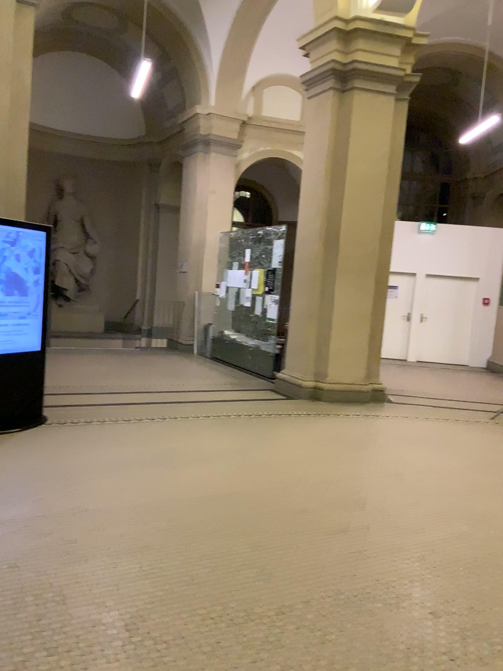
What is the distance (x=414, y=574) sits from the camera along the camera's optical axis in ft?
9.28

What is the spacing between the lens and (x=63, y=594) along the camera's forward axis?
2.42m

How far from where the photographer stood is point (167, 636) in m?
2.21

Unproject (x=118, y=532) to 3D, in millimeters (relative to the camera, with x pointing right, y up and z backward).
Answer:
(-723, -1111, -3027)

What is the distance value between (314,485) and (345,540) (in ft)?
2.75

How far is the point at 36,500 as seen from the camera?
336 cm

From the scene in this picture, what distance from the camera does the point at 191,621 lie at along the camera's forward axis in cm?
231

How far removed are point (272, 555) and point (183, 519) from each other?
2.03 feet

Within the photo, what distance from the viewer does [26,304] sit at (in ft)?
16.3

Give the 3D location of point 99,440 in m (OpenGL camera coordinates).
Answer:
(-1.25, -0.93, -4.60)

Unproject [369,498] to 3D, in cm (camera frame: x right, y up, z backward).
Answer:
(82, -116, -381)

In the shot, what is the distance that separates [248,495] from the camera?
3693 millimetres

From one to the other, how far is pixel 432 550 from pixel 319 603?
92 cm

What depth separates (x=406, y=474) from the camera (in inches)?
171

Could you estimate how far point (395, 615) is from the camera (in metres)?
2.45
